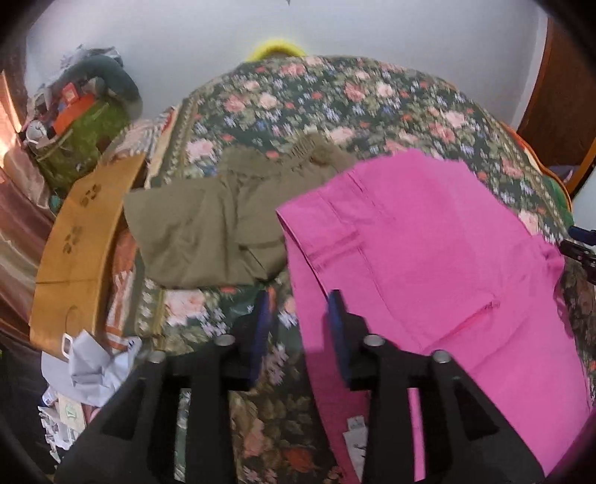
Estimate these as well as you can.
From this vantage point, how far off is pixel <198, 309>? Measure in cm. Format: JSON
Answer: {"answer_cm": 23.5}
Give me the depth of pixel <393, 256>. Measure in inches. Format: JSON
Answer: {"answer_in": 6.8}
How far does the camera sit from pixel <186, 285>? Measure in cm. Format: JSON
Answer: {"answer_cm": 24.2}
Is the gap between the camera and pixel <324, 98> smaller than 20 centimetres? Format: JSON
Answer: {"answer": false}
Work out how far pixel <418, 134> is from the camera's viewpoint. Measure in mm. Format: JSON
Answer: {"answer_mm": 319}
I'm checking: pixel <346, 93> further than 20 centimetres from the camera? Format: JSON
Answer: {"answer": true}
